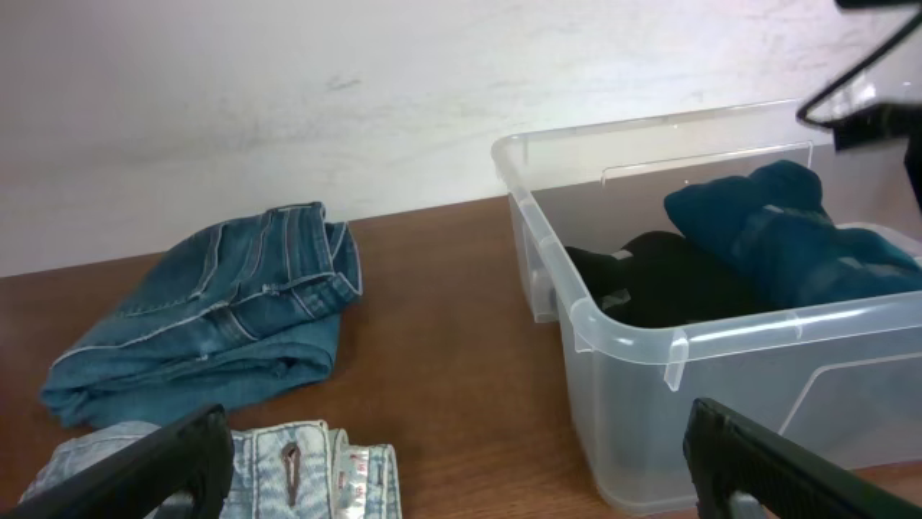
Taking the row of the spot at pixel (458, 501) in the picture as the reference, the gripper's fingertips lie above it.
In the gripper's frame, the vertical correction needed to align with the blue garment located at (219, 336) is 12.8 cm down.
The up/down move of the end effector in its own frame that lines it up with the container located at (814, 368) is 5.0 cm down.
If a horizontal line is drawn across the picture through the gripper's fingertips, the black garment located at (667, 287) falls above it.
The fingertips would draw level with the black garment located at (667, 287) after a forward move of 20.0 cm.
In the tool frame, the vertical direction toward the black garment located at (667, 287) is down.
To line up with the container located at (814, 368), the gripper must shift right.
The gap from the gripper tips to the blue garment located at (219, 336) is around 30.4 cm.
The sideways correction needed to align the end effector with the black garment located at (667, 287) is 13.7 cm right.
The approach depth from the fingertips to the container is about 8.0 cm.
